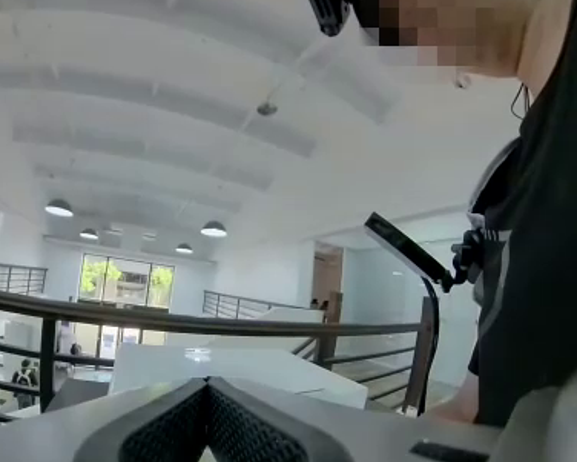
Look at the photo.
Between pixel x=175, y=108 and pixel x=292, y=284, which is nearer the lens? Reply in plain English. Pixel x=175, y=108 is closer.
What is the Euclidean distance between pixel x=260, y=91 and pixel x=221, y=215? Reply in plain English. Looks like 13.6 feet.
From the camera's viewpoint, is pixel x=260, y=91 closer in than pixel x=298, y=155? Yep
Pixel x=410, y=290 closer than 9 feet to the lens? Nope
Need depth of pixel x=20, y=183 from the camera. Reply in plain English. Pixel x=20, y=183 sits about 9.2 feet away.
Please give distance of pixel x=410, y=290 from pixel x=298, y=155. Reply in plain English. Estimated: 10.9 feet.
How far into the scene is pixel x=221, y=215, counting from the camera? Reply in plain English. Maybe 21.7 feet.
